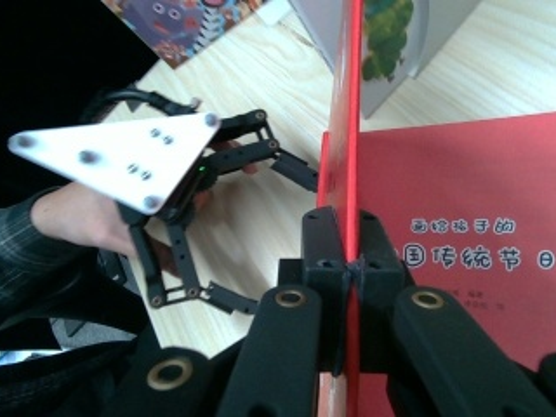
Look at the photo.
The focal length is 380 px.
Query: Could you check which is nearer to the camera, the spot at pixel (x=518, y=204) or the spot at pixel (x=304, y=75)?
Result: the spot at pixel (x=518, y=204)
Query: Is the spot at pixel (x=492, y=325) out past 7.9 centimeters from the camera? Yes or no?
Result: yes
Query: Give me the direct distance from the spot at pixel (x=28, y=383) to the spot at pixel (x=351, y=310). A rough figure will do.
Result: 38 centimeters
Query: In terms of distance to the camera, which is greater: the spot at pixel (x=351, y=310) or the spot at pixel (x=28, y=383)?
Result: the spot at pixel (x=28, y=383)
Query: Depth of the spot at pixel (x=277, y=73) from the viewer? A rough figure will do.
Result: 35 centimeters
Query: What distance separates the spot at pixel (x=75, y=376) from the spot at pixel (x=304, y=75)? A rough figure will do.
Result: 35 centimeters
